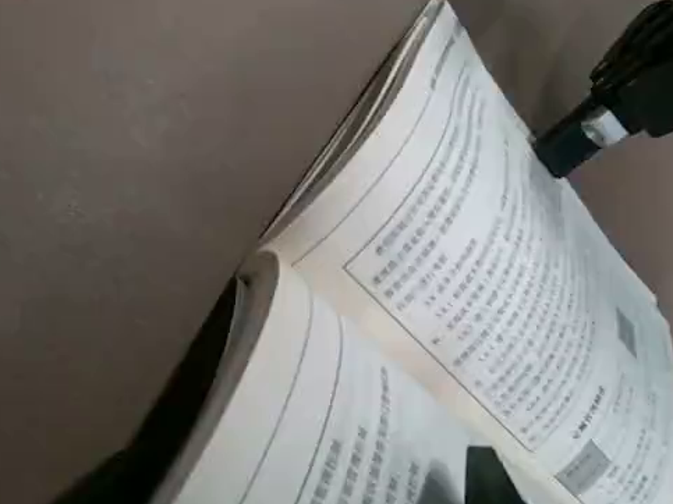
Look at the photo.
### To grab the book, do I steer left or right?
Right.

### How far away along the pointing direction is the book from the gripper fingertips? In centimeters, please.
3.8 cm ahead.

